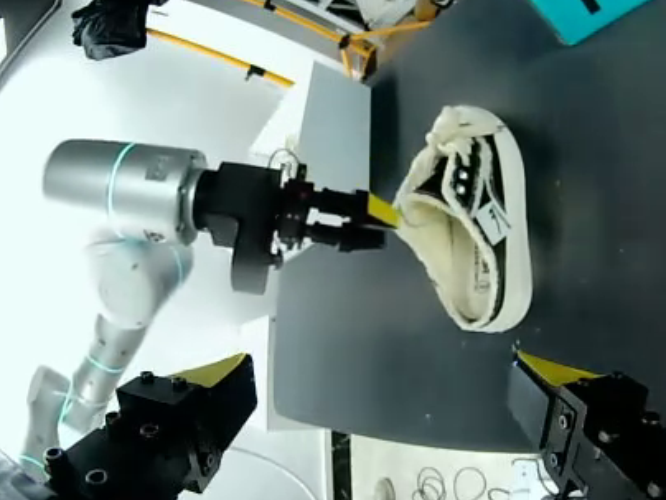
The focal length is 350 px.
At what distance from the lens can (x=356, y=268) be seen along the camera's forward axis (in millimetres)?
567

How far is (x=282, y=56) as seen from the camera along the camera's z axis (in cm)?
214.5

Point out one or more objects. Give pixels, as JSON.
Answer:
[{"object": "shoe", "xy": [473, 235]}]

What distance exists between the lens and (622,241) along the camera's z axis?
21.2 centimetres

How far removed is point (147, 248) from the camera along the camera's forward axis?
34.2cm

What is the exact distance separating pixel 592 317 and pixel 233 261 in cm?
30.7

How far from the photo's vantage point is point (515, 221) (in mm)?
288

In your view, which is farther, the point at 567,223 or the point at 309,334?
the point at 309,334

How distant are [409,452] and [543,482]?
2.393ft

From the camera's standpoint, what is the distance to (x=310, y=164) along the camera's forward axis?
53.6 centimetres

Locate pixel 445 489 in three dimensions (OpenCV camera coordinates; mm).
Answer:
(406, 960, 1093)

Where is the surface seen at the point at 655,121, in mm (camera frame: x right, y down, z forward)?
(274, -112, 188)

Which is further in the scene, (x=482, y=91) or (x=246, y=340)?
(x=246, y=340)

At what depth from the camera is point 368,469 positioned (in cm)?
151.6

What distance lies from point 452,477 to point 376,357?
1029mm

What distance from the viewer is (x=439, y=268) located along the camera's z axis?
0.326 metres

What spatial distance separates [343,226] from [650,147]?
0.306 meters

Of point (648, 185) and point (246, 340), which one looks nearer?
point (648, 185)
